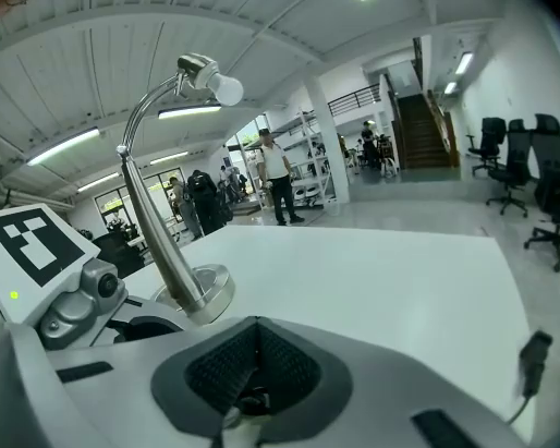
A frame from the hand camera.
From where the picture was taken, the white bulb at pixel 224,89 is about 22.6 cm away.
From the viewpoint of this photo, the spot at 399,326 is 12.0 cm away.
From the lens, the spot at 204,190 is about 255.9 cm away.
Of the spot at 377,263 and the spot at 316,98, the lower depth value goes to the spot at 377,263.
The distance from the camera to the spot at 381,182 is 309.9 cm.
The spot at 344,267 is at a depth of 22.7 cm.
